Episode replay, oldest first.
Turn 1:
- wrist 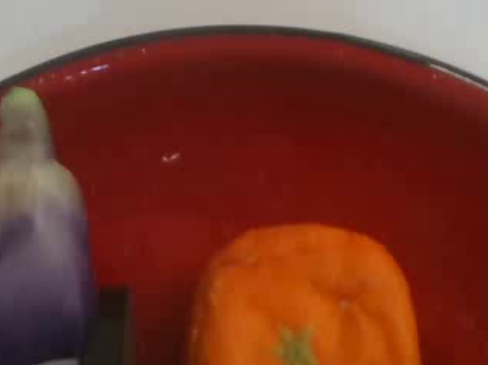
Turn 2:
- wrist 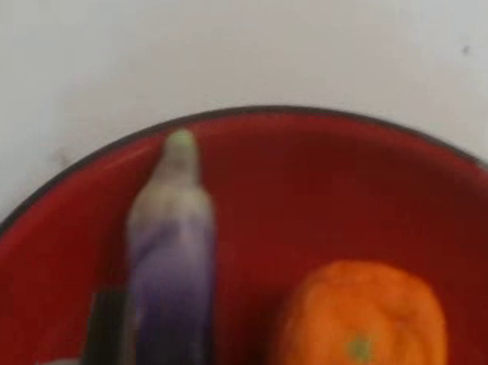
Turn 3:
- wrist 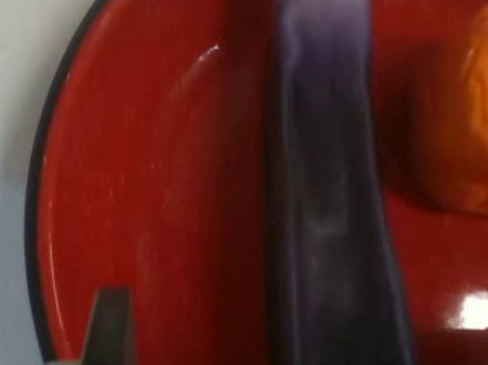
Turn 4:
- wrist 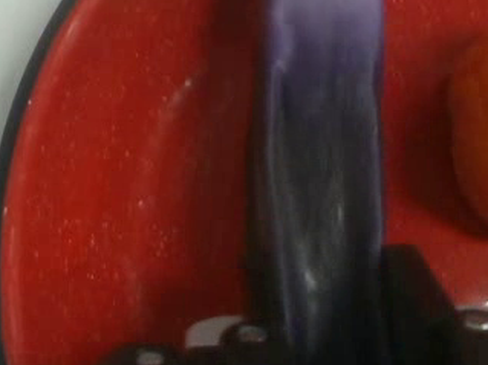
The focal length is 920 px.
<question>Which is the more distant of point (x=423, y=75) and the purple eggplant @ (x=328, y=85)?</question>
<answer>point (x=423, y=75)</answer>
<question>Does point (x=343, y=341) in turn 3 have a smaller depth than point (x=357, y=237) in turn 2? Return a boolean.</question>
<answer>True</answer>
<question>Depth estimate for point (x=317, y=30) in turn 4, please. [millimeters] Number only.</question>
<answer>190</answer>
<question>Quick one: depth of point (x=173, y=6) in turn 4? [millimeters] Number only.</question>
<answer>235</answer>
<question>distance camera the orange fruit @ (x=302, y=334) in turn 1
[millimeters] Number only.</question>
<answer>193</answer>
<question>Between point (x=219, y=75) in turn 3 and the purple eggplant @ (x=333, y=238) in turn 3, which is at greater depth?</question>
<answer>point (x=219, y=75) in turn 3</answer>
